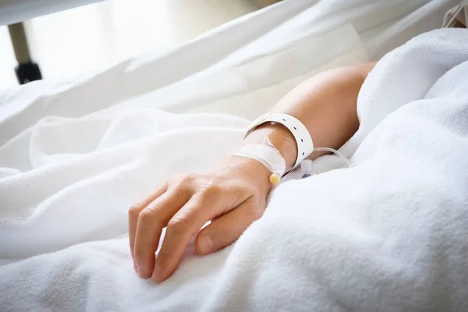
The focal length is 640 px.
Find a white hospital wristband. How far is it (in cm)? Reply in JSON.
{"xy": [293, 129], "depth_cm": 74.2}
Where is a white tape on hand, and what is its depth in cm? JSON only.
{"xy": [265, 159], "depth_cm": 70.1}
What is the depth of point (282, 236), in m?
0.554
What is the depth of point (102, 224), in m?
0.687
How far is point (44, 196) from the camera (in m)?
0.689
